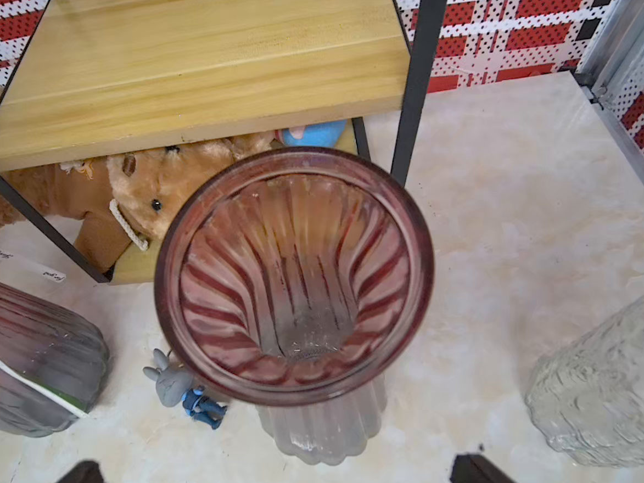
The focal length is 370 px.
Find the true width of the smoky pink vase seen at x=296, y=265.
0.093 metres.
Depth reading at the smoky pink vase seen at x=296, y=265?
0.182 metres.
